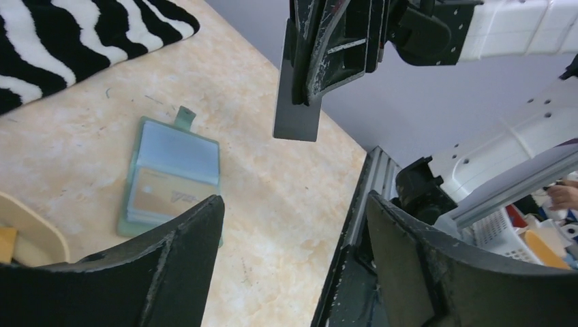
The zebra-striped cloth seen at x=67, y=37 is the target. Which way does the gold card seen at x=167, y=193 have to move in the image to reach it, right or left? Answer in JSON. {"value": "left"}
To drag the gold card seen at x=167, y=193 across to the zebra-striped cloth seen at x=67, y=37, does it go up or down in the image? Answer in JSON. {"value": "up"}
